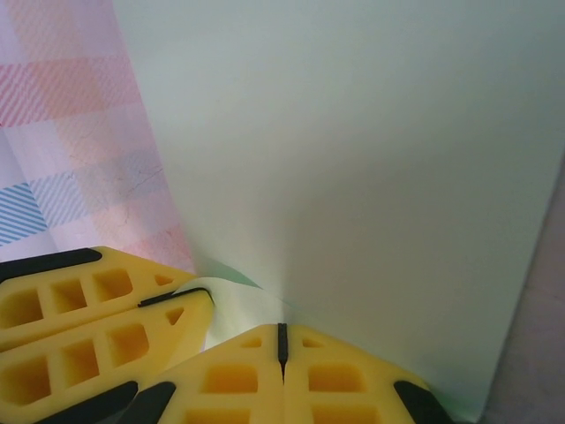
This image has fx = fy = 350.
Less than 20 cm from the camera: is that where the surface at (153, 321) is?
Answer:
yes
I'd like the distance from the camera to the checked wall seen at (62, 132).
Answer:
21.5 cm
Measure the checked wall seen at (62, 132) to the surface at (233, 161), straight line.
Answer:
18.5 cm
